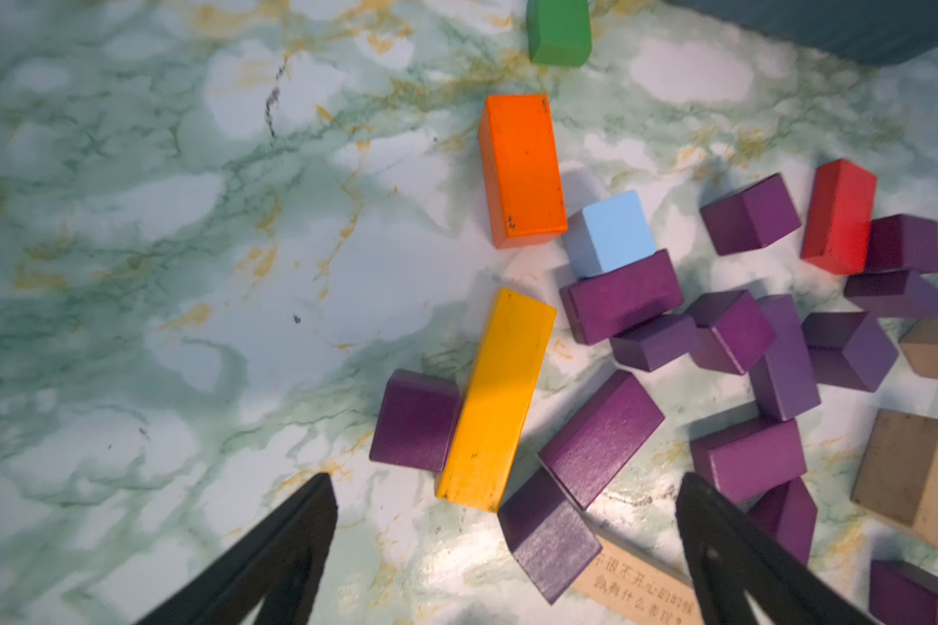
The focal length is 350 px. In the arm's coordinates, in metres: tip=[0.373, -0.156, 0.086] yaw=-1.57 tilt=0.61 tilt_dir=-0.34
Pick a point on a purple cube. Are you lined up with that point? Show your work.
Purple cube: at (415, 419)
Going straight down, the gripper lands at: (467, 428)
Offset right in the image ≈ -0.022 m
Offset up in the image ≈ 0.008 m
Image right, in the arm's axes = (cos(yaw), sin(yaw)) = (cos(-1.57), sin(-1.57)) = (0.001, -1.000)
Image up, in the arm's axes = (-sin(yaw), cos(yaw)) = (1.000, 0.001)
Move = offset right * image right + offset up * image up = -0.022 * (0.001, -1.000) + 0.008 * (1.000, 0.001) = (0.008, 0.022) m
Goal = tip + move = (0.373, -0.156) + (0.008, 0.022) = (0.381, -0.134) m
Length of the move = sqrt(0.008^2 + 0.022^2) = 0.023 m
Lined up (within 0.02 m)? 0.023 >= 0.02, so no
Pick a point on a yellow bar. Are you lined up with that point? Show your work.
Yellow bar: at (495, 400)
Going straight down, the gripper lands at: (467, 428)
Offset right in the image ≈ 0.013 m
Offset up in the image ≈ 0.011 m
Image right, in the arm's axes = (cos(yaw), sin(yaw)) = (cos(-1.57), sin(-1.57)) = (0.001, -1.000)
Image up, in the arm's axes = (-sin(yaw), cos(yaw)) = (1.000, 0.001)
Move = offset right * image right + offset up * image up = 0.013 * (0.001, -1.000) + 0.011 * (1.000, 0.001) = (0.011, -0.013) m
Goal = tip + move = (0.373, -0.156) + (0.011, -0.013) = (0.384, -0.169) m
Length of the move = sqrt(0.011^2 + (-0.013)^2) = 0.017 m
Lined up (within 0.02 m)? 0.017 < 0.02, so yes
